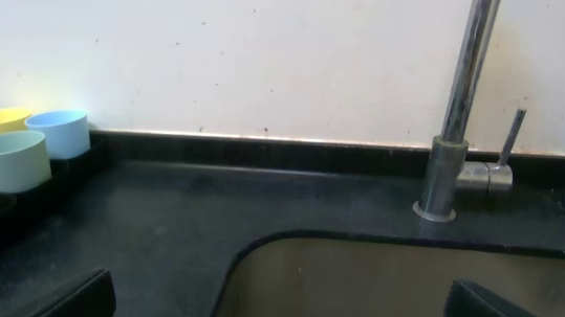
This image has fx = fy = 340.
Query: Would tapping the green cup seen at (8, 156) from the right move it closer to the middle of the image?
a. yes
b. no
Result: b
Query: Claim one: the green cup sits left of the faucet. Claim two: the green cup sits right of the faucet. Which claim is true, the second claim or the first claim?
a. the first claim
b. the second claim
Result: a
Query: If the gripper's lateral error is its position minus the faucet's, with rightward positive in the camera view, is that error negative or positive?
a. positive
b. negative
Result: b
